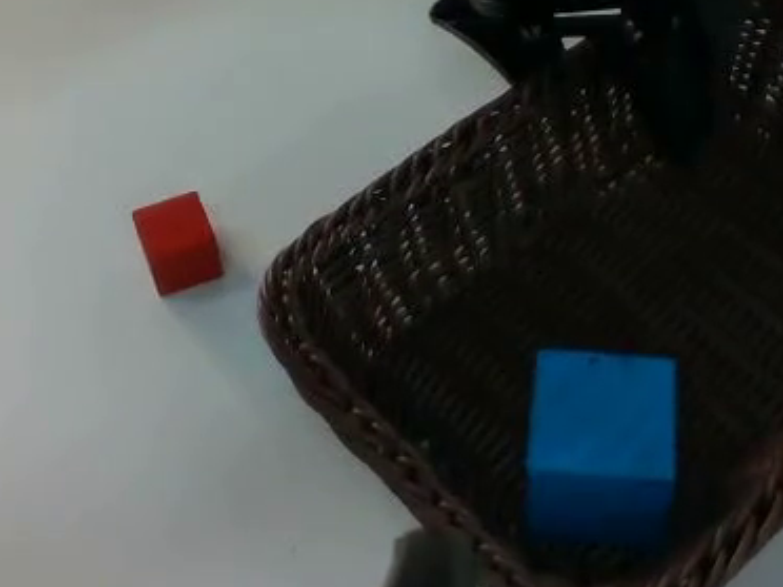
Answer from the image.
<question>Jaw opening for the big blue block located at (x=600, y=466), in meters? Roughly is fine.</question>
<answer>0.05 m.</answer>
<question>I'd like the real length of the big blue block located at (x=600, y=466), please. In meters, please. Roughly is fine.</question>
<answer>0.07 m.</answer>
